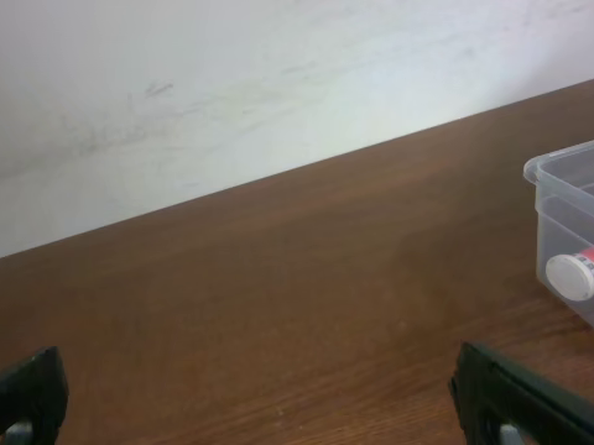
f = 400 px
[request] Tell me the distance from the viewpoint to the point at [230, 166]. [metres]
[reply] The camera is 0.603m from the point at [230, 166].
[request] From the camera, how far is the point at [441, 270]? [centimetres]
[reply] Roughly 36.6cm from the viewpoint.
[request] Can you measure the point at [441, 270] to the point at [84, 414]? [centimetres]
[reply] They're about 32.1cm apart.
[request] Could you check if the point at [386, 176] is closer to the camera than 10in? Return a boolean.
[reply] False
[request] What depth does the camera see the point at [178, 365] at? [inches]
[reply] About 12.9in from the camera.
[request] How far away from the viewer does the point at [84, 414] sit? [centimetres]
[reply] Approximately 30.3cm.
